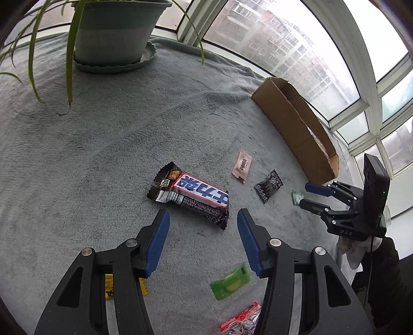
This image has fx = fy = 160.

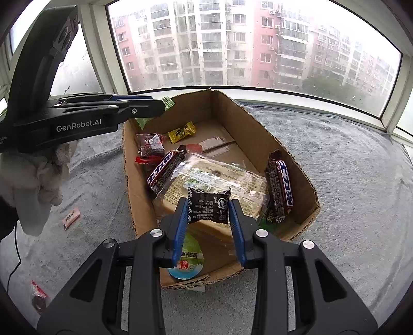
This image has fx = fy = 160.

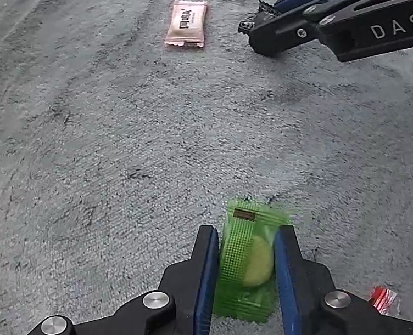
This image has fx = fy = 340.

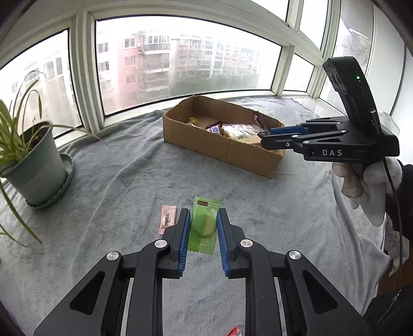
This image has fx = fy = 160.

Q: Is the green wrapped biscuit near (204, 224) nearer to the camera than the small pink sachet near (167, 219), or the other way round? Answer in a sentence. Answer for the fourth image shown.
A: The green wrapped biscuit is in front.
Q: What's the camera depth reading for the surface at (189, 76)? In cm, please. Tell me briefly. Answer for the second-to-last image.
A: Looks like 17.0 centimetres.
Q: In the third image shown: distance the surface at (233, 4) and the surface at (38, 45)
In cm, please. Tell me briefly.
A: About 12.9 centimetres.
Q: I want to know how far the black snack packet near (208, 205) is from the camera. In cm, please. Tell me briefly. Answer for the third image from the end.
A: Roughly 11.7 centimetres from the viewpoint.
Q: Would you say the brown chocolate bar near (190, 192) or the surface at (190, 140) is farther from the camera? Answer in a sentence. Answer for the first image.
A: I think the surface at (190, 140).
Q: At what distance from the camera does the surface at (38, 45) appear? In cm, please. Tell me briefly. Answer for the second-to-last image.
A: Roughly 18.1 centimetres from the viewpoint.
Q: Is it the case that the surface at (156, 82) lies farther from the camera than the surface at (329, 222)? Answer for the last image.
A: yep
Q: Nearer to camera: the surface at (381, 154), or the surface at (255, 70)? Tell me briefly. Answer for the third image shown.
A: Going with the surface at (381, 154).
